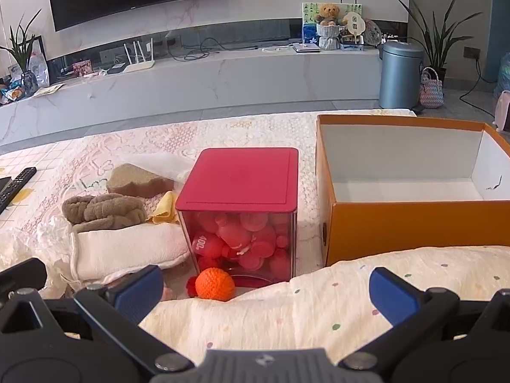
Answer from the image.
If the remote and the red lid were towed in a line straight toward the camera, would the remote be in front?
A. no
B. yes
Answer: A
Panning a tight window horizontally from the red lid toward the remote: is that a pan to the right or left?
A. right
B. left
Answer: B
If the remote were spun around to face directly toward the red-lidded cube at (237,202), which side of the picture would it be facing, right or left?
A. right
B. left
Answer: A
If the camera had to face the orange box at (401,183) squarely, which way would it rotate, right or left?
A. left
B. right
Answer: B
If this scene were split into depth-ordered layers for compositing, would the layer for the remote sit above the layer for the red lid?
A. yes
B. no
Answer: B
